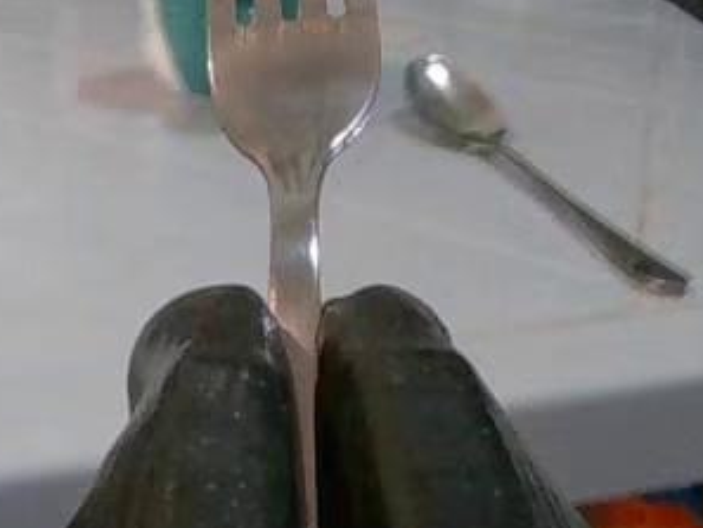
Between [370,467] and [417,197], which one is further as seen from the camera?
[417,197]

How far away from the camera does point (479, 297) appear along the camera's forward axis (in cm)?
30.2

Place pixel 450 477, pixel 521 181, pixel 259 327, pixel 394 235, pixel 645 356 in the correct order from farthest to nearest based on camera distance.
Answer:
pixel 521 181, pixel 394 235, pixel 645 356, pixel 259 327, pixel 450 477

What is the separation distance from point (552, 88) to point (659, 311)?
248 mm

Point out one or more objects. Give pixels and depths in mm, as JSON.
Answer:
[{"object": "silver fork", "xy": [282, 41], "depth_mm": 125}]

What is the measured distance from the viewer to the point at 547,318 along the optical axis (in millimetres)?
293

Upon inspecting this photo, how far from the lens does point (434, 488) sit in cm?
6.4

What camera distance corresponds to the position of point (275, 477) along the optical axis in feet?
0.215

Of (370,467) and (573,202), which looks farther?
(573,202)

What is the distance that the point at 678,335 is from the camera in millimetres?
293

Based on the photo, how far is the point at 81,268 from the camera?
0.968 feet

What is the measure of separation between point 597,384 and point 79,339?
0.457ft

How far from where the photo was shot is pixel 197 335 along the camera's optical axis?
0.084 metres

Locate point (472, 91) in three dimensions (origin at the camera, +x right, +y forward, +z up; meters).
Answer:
(0.051, 0.430, 0.075)

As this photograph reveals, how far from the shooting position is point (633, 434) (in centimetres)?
26.4

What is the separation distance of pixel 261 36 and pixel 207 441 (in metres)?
0.073

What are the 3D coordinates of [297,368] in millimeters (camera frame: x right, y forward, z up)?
(-6, 105, -11)

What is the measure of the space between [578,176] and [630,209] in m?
0.034
